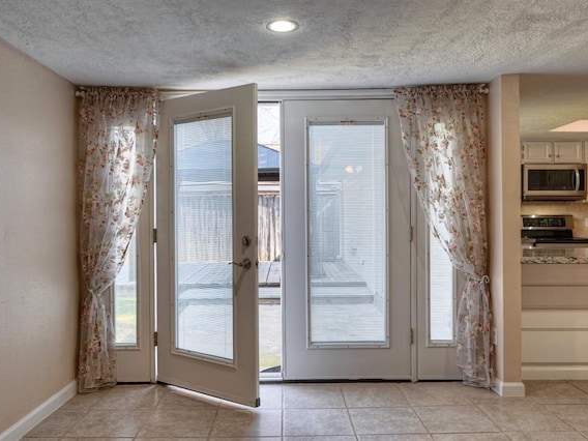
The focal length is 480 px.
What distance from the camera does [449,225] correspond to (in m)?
3.38

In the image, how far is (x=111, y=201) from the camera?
3.33 meters

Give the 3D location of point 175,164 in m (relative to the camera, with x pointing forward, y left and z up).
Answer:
(3.40, 0.84, 0.40)

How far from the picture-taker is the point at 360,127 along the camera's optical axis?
11.6ft

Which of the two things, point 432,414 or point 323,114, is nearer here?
point 432,414

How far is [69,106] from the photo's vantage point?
3310 mm

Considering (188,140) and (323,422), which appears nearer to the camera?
(323,422)

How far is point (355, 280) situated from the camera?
354 cm

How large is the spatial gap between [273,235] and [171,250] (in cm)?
409

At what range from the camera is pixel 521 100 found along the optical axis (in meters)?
3.89

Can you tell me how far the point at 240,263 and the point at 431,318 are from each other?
1.50 m

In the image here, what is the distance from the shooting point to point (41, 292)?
115 inches

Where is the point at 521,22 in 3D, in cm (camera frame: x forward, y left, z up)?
(233, -110, 96)

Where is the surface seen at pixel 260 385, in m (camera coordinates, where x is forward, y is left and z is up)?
(3.50, 0.25, -1.21)

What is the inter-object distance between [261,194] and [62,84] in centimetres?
412

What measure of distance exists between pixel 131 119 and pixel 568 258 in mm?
3330

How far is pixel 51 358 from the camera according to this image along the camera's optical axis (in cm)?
303

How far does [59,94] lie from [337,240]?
2.15 metres

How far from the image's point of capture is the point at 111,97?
339cm

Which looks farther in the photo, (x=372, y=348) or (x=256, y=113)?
(x=372, y=348)

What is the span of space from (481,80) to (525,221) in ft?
11.0
